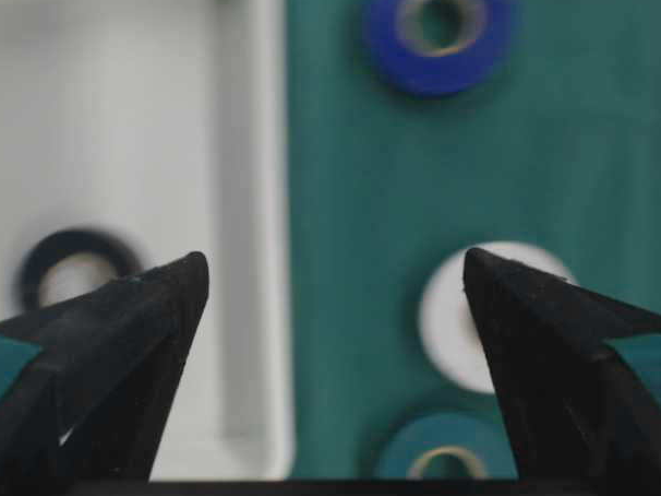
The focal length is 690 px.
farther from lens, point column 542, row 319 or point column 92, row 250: Point column 92, row 250.
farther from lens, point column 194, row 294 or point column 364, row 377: Point column 364, row 377.
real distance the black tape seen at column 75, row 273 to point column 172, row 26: 143 mm.
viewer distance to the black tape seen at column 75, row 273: 370 mm.
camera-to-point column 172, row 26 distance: 374 mm.
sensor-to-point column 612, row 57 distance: 363 mm.
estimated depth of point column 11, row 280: 383 mm.
